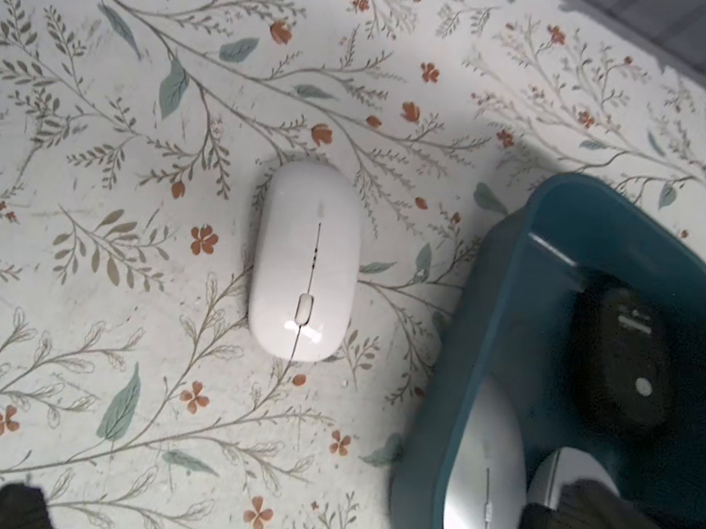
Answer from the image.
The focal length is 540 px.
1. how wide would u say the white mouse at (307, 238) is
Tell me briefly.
Probably around 57mm.
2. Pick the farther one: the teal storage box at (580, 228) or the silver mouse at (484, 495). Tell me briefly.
The teal storage box.
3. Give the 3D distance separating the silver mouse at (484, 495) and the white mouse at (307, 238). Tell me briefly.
~156mm
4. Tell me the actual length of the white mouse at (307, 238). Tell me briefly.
I'd guess 105mm.
